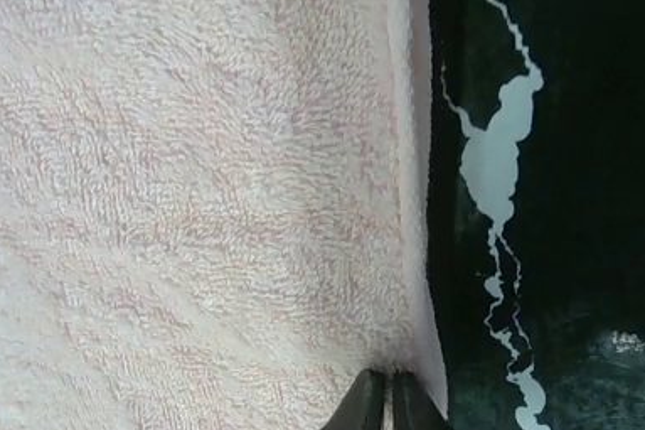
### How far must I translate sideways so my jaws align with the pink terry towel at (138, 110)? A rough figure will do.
left: 2 in

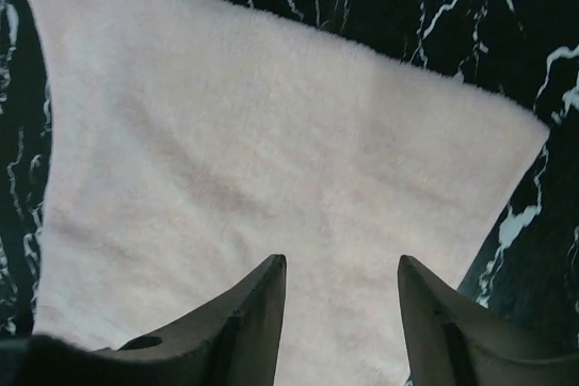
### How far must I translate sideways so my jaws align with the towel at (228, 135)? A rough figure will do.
left: 3 in

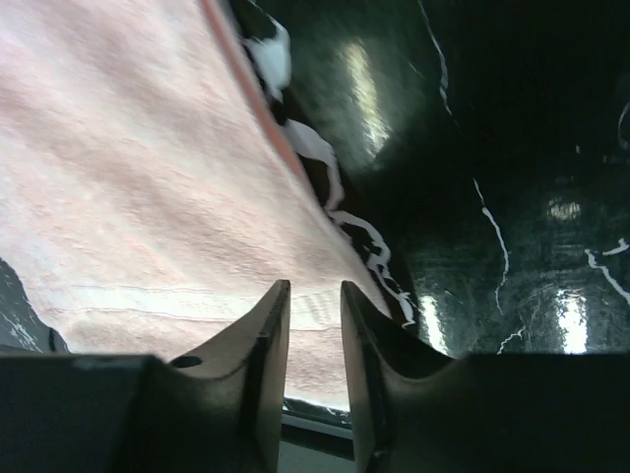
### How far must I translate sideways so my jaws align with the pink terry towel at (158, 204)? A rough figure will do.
left: 3 in

